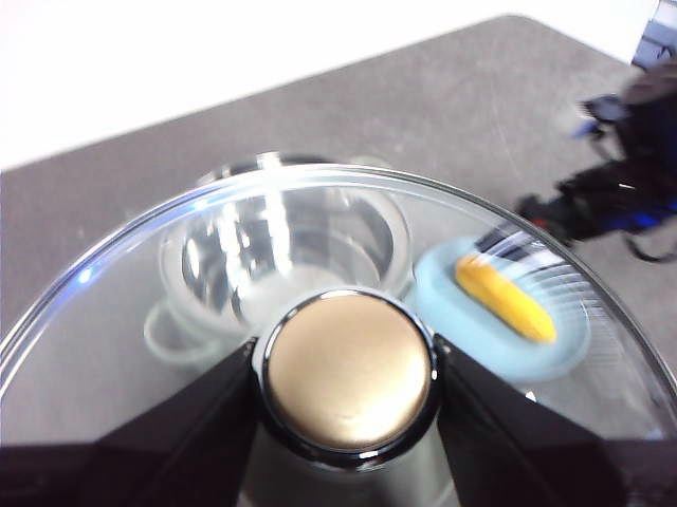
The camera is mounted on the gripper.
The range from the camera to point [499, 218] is 0.180 m.
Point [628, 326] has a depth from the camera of 0.156 m.
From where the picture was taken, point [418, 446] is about 0.114 m away.
